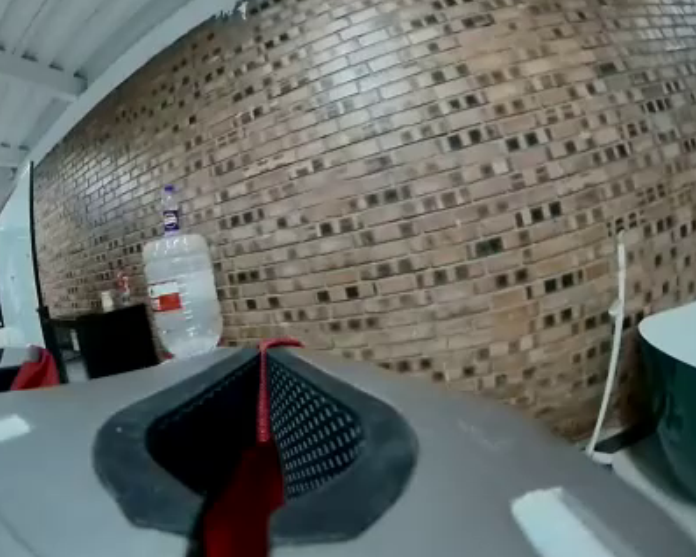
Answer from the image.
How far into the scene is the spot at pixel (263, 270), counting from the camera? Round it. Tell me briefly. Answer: The spot at pixel (263, 270) sits 1.04 m from the camera.
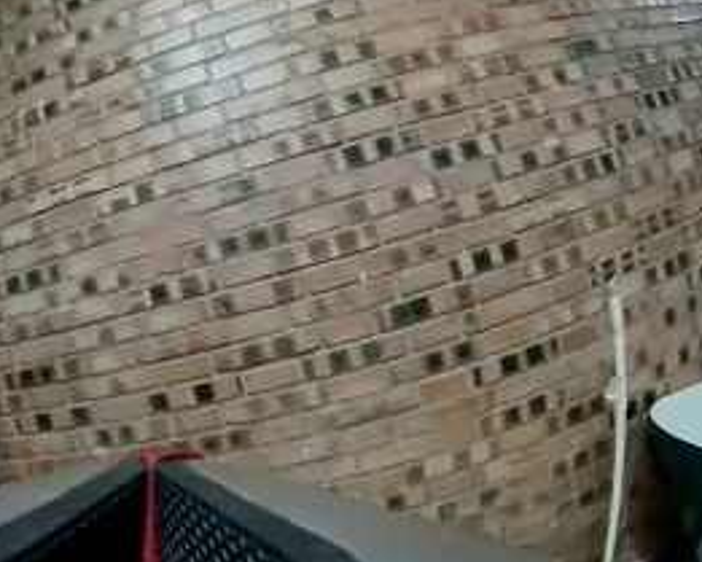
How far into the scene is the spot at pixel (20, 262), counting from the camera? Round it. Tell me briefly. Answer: The spot at pixel (20, 262) sits 0.76 m from the camera.
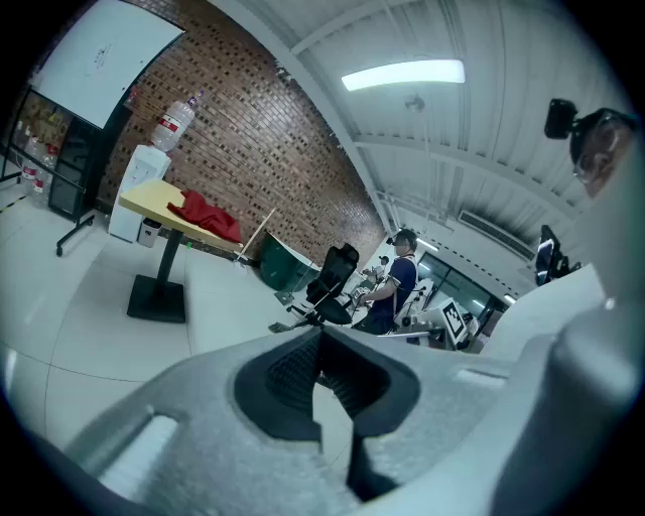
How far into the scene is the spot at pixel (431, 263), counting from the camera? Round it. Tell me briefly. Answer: The spot at pixel (431, 263) sits 4.40 m from the camera.
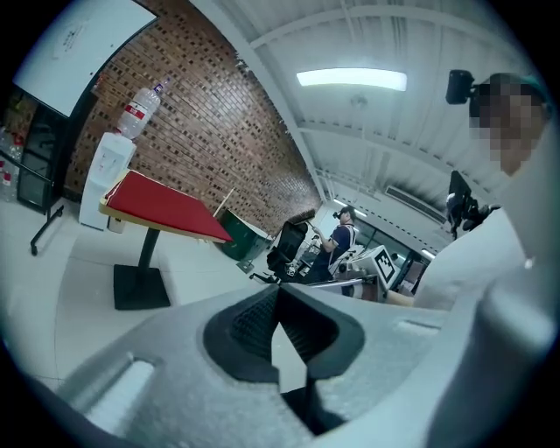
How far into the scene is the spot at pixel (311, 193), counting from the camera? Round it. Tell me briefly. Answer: The spot at pixel (311, 193) sits 4.27 m from the camera.
